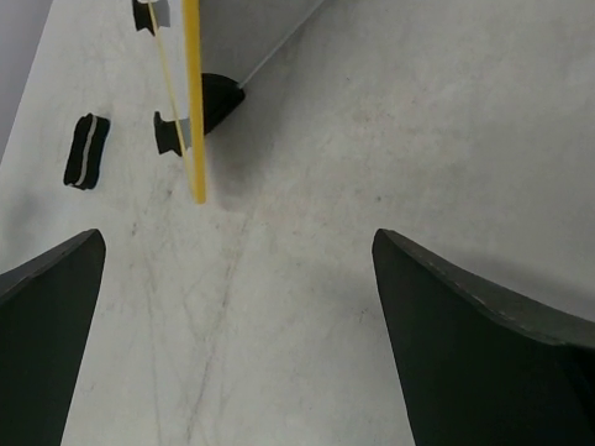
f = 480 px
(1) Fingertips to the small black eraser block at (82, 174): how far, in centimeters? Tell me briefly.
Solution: approx 33.4 centimetres
